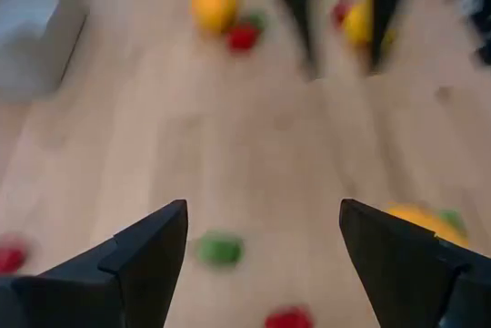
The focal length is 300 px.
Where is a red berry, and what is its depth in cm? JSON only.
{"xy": [245, 33], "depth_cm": 36.2}
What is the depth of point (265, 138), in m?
0.312
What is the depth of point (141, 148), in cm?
30.0
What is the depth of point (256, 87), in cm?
34.7
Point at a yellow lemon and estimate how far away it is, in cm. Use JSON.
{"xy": [410, 213], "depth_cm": 22.8}
